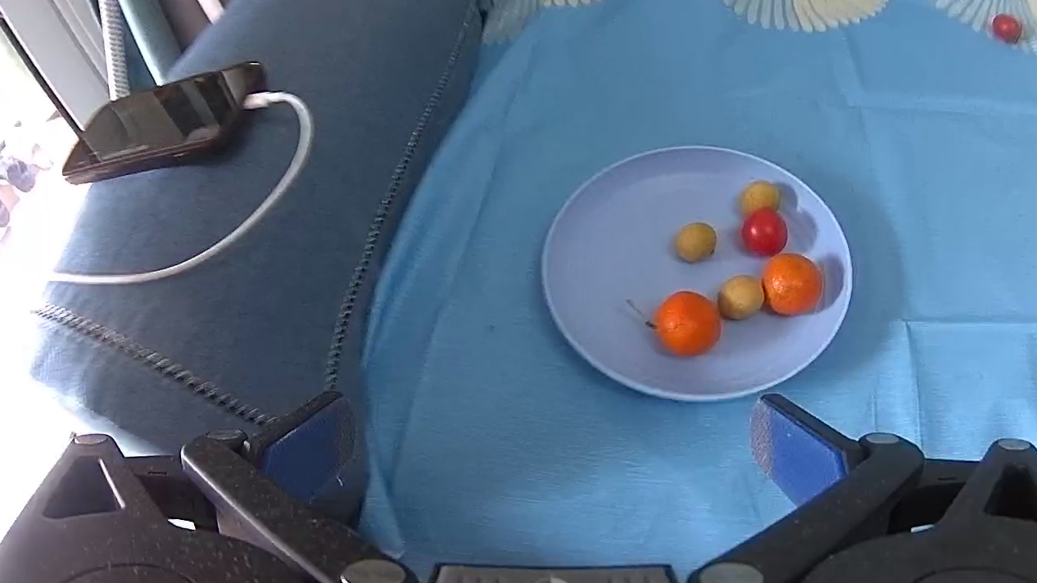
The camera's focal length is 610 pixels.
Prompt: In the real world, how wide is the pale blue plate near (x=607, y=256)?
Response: 200 mm

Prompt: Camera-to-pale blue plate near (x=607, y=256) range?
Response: 408 mm

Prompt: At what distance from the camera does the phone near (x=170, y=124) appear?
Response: 319 mm

